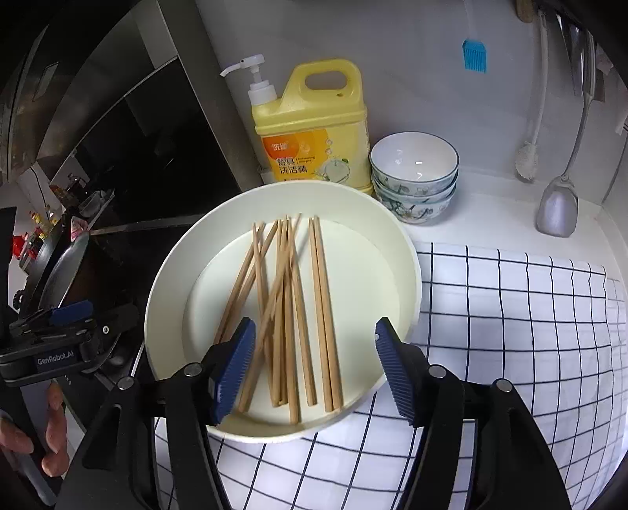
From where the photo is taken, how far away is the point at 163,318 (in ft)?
0.800

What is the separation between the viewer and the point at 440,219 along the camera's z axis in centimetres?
32.1

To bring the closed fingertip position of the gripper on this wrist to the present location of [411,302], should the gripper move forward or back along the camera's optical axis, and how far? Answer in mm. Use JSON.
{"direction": "forward", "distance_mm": 58}

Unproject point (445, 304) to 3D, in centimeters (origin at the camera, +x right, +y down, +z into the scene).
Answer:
(14.8, 4.1, 24.5)

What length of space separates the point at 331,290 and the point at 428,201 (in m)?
0.158

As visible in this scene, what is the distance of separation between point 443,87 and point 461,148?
103 mm

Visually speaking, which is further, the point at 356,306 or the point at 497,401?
the point at 356,306

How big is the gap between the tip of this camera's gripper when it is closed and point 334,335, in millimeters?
107

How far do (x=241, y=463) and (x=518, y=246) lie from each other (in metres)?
0.455

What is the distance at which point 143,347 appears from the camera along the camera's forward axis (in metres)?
0.293

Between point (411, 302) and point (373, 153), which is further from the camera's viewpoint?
point (373, 153)

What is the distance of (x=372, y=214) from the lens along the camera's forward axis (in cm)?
25.6

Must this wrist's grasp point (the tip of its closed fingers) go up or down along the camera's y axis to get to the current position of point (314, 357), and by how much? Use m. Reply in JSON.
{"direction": "down", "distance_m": 0.050}

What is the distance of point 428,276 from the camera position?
0.878 ft

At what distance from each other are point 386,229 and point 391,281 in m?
0.056

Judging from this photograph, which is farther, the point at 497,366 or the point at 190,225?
the point at 190,225

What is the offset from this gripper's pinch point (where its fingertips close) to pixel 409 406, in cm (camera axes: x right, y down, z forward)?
(3.0, 0.9, -6.3)

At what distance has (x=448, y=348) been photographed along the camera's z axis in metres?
0.215

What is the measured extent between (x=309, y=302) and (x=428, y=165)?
0.234 metres

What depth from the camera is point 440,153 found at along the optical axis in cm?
26.0

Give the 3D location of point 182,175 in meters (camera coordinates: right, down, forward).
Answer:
(-0.232, -0.161, 0.354)

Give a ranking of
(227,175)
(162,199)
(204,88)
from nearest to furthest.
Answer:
(204,88) → (227,175) → (162,199)

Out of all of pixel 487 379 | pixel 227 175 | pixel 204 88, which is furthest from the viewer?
pixel 227 175

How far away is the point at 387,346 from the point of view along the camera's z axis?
9.9 cm

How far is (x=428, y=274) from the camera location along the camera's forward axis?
269mm

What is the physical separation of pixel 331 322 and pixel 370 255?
0.092 meters

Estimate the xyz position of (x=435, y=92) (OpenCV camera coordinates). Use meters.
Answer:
(0.165, -0.241, 0.236)
